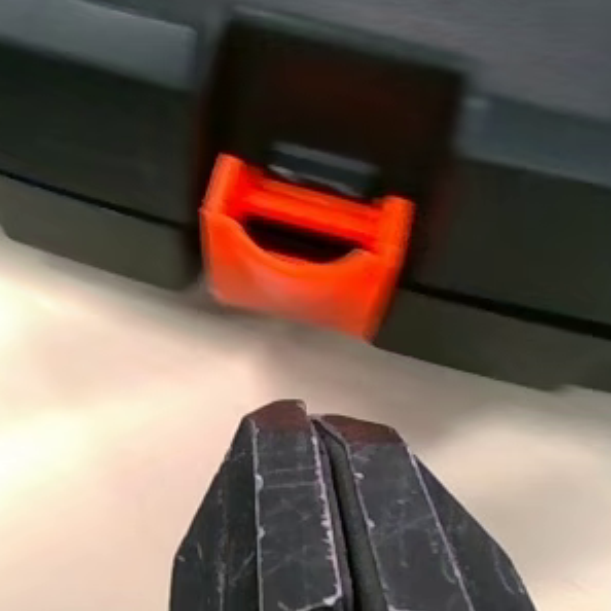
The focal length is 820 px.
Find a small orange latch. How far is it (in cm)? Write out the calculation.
Pixel: (293, 249)
Endpoints: (201, 223), (397, 271)
Size in the image = √((397 - 201)² + (271 - 223)²) = 202 px
Physical size ≈ 3.0 cm
Depth = focal length × physical size / size in the image = 820 × 3.0 / 202 = 12.2 cm
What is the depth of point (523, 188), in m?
0.111
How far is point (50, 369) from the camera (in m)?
0.157
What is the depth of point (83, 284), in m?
0.166
